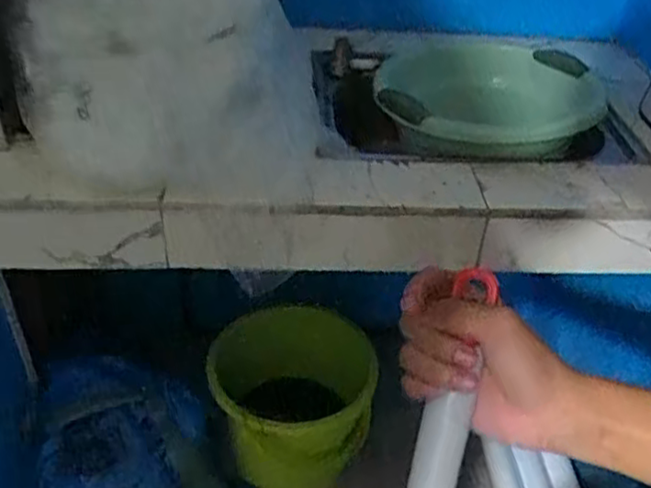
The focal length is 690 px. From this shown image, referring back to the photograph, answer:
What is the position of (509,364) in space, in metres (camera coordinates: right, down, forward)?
(0.109, 0.072, 0.407)

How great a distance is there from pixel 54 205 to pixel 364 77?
541 mm

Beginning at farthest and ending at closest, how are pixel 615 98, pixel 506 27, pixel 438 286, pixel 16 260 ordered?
1. pixel 506 27
2. pixel 615 98
3. pixel 16 260
4. pixel 438 286

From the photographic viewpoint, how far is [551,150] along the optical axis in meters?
0.994

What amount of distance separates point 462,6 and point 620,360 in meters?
0.617

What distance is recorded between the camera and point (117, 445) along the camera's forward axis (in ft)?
3.969

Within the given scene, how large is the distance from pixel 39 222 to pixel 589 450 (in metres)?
0.677

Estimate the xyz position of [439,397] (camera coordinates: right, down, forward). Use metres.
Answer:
(0.068, 0.092, 0.412)

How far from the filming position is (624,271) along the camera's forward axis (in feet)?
3.014

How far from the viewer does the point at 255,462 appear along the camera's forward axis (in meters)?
1.320

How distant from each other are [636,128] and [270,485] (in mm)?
929

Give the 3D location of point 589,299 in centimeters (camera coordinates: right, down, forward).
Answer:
(35.9, 7.5, 92.9)

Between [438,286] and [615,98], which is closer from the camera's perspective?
[438,286]

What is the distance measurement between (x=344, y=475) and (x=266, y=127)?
28.12 inches

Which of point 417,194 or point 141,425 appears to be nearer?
point 417,194

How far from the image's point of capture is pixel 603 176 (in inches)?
37.37

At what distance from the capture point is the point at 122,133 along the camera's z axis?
85.9 cm

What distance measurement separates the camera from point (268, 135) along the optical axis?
3.979 feet

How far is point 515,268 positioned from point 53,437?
2.649ft

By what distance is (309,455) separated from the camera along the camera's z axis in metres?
1.322

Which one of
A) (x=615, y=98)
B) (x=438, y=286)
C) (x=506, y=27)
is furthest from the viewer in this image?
(x=506, y=27)

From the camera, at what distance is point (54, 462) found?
1202mm

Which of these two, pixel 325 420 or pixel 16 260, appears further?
pixel 325 420
